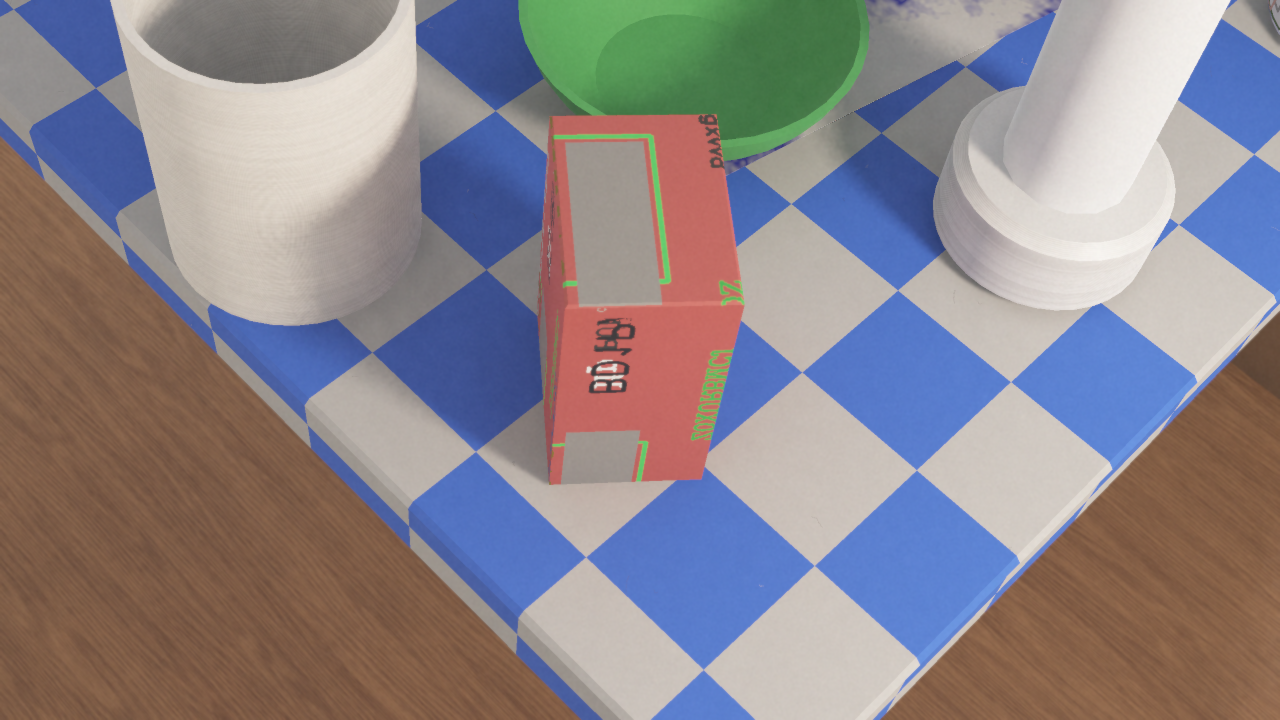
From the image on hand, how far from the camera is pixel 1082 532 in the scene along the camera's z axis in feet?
4.373

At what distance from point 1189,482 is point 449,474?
39.77 inches

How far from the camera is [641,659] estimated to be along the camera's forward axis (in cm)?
46.8

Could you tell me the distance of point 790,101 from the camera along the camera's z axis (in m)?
0.572

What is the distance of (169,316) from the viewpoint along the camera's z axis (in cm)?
136.6

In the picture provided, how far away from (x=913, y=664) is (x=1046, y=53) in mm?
182

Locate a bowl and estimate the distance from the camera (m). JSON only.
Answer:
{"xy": [702, 60], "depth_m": 0.586}

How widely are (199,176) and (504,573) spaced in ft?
0.458

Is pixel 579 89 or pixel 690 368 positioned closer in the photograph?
pixel 690 368

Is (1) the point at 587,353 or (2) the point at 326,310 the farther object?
(2) the point at 326,310

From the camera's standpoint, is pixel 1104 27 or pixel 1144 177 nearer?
pixel 1104 27

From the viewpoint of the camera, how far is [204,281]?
20.08 inches

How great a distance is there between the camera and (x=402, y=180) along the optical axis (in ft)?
1.623

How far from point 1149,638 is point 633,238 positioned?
974 millimetres

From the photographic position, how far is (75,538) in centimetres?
125.4

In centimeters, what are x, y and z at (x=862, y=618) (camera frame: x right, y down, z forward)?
(6.4, 7.4, 48.1)

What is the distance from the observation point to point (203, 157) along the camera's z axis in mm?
454

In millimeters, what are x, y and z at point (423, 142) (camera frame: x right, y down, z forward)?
(-72, -73, 561)
